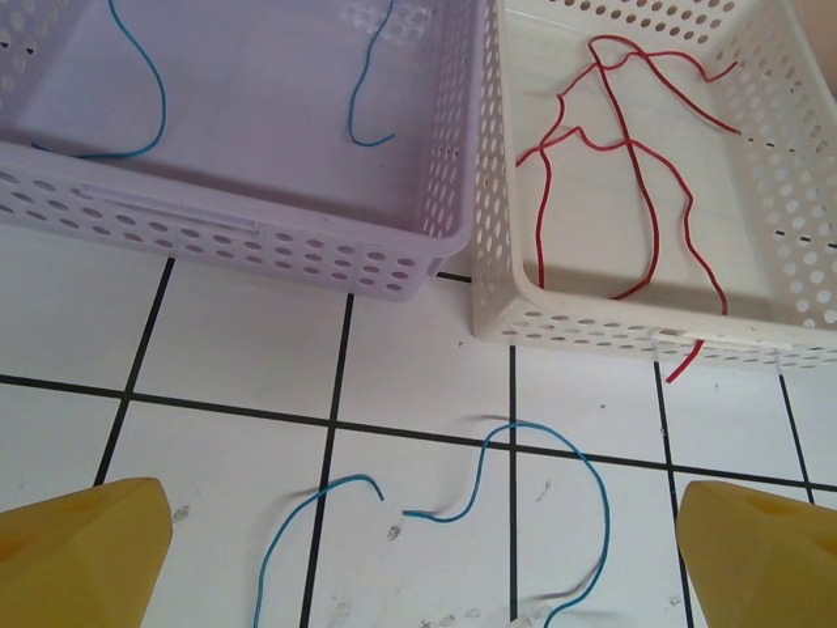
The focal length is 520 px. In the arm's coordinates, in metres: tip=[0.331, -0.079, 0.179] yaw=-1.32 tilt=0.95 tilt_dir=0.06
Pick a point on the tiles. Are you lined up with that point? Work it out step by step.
Tiles: pixel (237, 340)
Going straight down, the gripper lands at: (323, 547)
Error right in the picture ~ -0.053 m
Error up in the picture ~ 0.098 m
Picture right, in the arm's axes = (cos(yaw), sin(yaw)) = (cos(-1.32), sin(-1.32)) = (0.248, -0.969)
Picture up, in the arm's axes = (-sin(yaw), cos(yaw)) = (0.969, 0.248)
Move = error right * picture right + error up * picture up = -0.053 * (0.248, -0.969) + 0.098 * (0.969, 0.248) = (0.082, 0.076) m
Goal = tip + move = (0.331, -0.079) + (0.082, 0.076) = (0.413, -0.003) m
Length of the move = sqrt(0.082**2 + 0.076**2) = 0.112 m
Lined up (within 0.02 m)? 0.112 >= 0.02, so no
